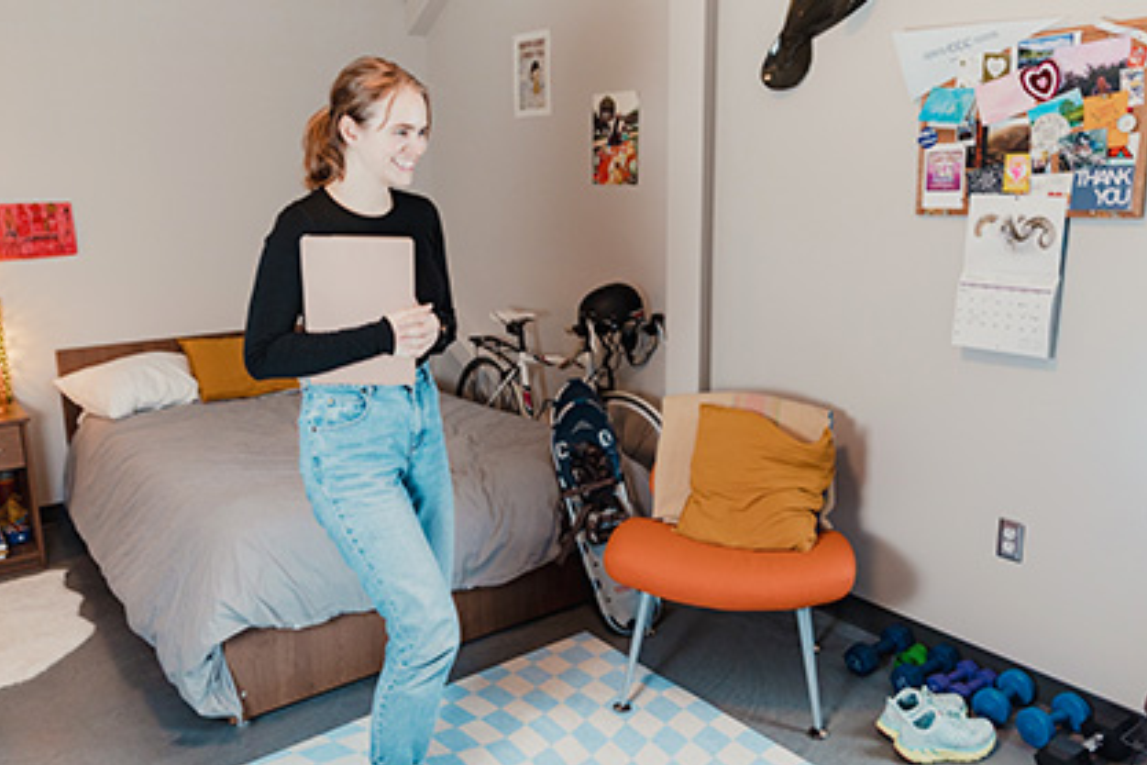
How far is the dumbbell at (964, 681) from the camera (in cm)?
262.1
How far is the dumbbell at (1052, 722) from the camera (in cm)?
241.8
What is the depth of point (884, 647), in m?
2.832
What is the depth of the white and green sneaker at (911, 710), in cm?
249.6
